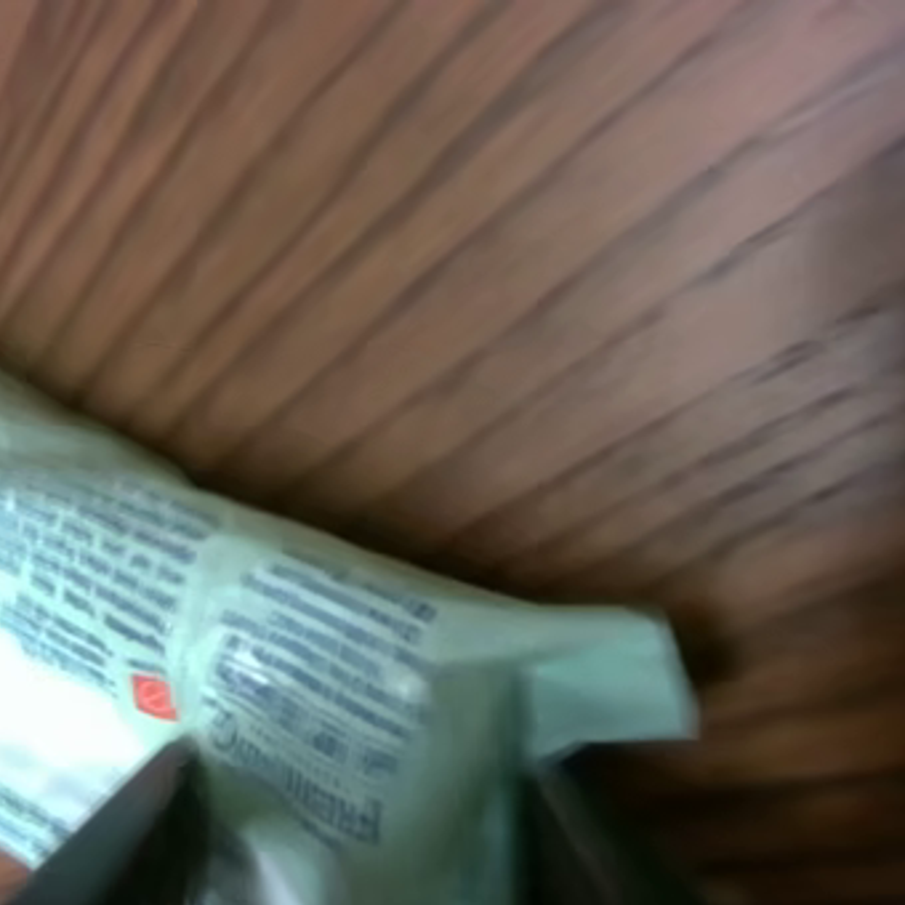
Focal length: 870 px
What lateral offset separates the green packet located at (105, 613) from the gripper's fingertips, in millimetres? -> left: 31
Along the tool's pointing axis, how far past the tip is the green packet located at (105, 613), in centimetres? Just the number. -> 1.6
